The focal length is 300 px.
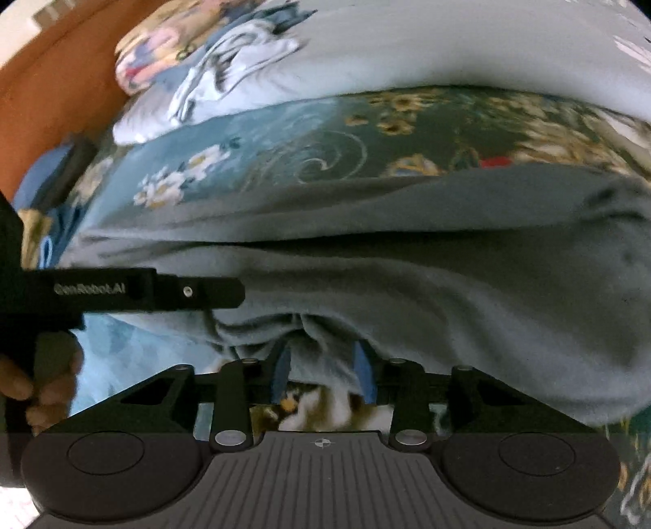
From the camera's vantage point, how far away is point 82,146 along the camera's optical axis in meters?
0.691

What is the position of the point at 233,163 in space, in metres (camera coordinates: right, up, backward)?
(-0.117, 0.154, -0.374)

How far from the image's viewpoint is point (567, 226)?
14.3cm

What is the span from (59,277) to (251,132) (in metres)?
0.374

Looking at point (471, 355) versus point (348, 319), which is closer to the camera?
point (471, 355)

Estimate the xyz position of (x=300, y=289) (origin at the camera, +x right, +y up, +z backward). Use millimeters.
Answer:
(-14, -6, -207)

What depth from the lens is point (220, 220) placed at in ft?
0.880

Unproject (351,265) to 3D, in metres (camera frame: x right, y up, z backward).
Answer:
(0.019, 0.010, -0.202)

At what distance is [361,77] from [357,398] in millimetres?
373

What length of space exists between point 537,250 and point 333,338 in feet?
0.460

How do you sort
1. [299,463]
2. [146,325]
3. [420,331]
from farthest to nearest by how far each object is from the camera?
[146,325], [420,331], [299,463]

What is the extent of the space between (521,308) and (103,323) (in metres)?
0.443

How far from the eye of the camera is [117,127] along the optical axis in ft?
1.829

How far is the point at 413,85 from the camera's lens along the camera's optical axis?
0.319 meters

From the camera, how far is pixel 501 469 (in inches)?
1.65

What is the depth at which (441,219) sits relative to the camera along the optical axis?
0.181m

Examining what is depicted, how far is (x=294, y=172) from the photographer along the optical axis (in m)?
0.317

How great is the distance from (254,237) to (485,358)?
19.7 cm

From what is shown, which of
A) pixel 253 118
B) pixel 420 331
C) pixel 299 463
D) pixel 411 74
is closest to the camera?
pixel 299 463

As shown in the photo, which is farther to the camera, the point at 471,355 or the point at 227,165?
the point at 227,165

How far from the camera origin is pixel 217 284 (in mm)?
156

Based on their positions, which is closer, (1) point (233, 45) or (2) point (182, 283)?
(2) point (182, 283)

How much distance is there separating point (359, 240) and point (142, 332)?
252 millimetres
